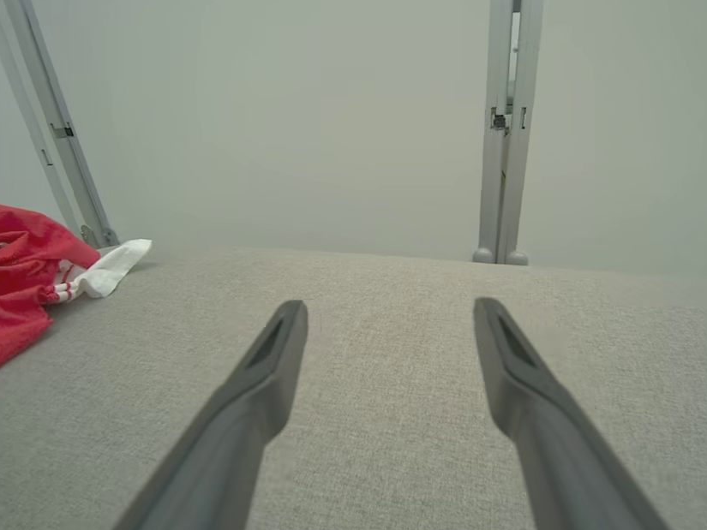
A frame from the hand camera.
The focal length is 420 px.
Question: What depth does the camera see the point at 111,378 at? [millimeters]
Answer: Approximately 346 millimeters.

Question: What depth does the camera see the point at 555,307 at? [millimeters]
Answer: Approximately 380 millimeters.

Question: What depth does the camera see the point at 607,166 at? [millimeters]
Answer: Approximately 688 millimeters.

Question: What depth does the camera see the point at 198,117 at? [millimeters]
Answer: Approximately 929 millimeters.

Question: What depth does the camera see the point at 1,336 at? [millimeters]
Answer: Approximately 381 millimeters.

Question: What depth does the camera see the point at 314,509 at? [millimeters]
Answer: Approximately 230 millimeters.

